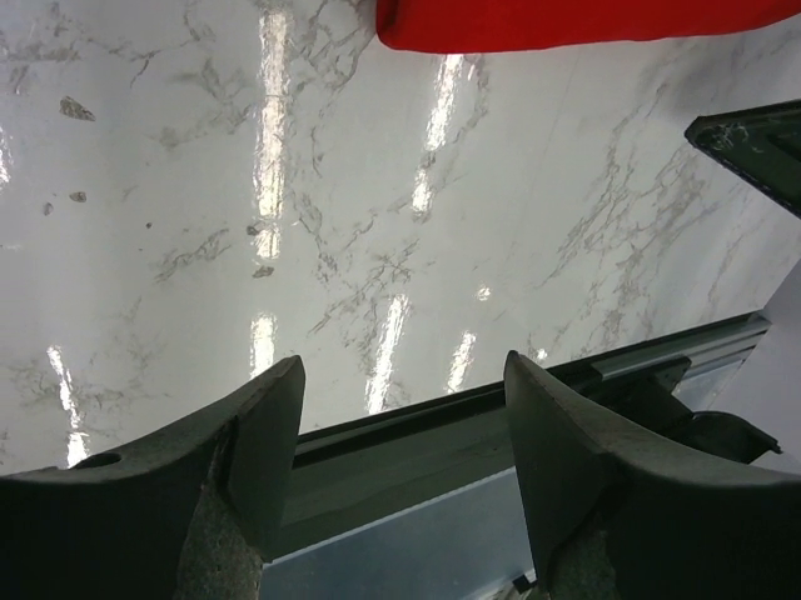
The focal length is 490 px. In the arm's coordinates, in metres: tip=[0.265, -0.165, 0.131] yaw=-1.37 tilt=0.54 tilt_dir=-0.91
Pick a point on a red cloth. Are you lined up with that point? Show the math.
Red cloth: at (423, 25)
Going straight down, the gripper lands at: (282, 206)
Offset right in the picture ≈ 0.063 m
Offset up in the picture ≈ 0.076 m
Picture right, in the arm's axes = (cos(yaw), sin(yaw)) = (cos(-1.37), sin(-1.37)) = (0.199, -0.980)
Picture up, in the arm's axes = (-sin(yaw), cos(yaw)) = (0.980, 0.199)
Move = offset right · picture right + offset up · picture up = 0.063 · (0.199, -0.980) + 0.076 · (0.980, 0.199) = (0.087, -0.047) m
New position = tip + move = (0.265, -0.165) + (0.087, -0.047) = (0.352, -0.212) m
Distance to move = √(0.087² + (-0.047)²) = 0.099 m
Lined up (within 0.02 m)? 0.099 ≥ 0.02, so no
